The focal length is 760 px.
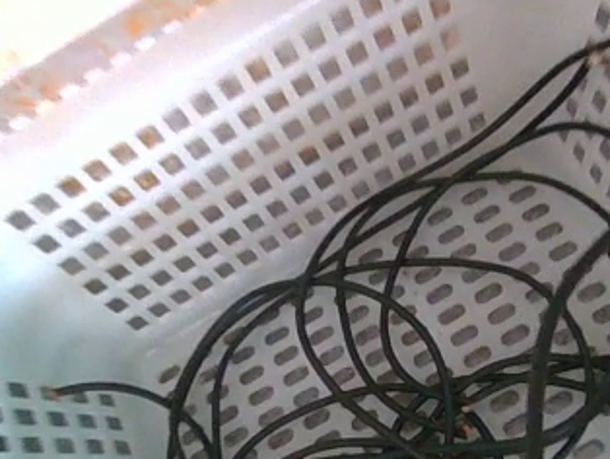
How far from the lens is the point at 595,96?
0.823 ft

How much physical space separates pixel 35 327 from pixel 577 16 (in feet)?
0.698

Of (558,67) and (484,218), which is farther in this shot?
(484,218)

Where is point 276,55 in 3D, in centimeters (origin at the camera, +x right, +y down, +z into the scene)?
(-0.9, -5.5, 24.8)

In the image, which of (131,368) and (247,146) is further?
(131,368)

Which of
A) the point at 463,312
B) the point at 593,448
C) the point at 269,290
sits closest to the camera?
the point at 593,448

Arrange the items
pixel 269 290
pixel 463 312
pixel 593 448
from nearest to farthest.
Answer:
pixel 593 448 → pixel 463 312 → pixel 269 290

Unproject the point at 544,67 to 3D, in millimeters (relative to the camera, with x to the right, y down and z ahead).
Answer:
(84, -57, 269)

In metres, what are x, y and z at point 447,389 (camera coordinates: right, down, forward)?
(0.049, 0.055, 0.254)

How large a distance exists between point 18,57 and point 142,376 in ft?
0.417

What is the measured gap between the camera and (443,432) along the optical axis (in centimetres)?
25.2

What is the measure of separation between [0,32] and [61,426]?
0.135 m

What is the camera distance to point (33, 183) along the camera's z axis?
249 mm

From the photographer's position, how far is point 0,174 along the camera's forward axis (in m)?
0.247

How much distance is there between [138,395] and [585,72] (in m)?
0.202

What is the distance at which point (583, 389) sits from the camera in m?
0.246

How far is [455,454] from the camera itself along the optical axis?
24.6 centimetres

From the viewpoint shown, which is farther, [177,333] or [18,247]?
[177,333]

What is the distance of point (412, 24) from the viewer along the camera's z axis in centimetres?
25.7

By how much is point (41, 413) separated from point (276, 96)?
0.136 meters

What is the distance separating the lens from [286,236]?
30.1 centimetres

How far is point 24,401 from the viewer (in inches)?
10.17

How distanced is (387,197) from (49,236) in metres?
0.126
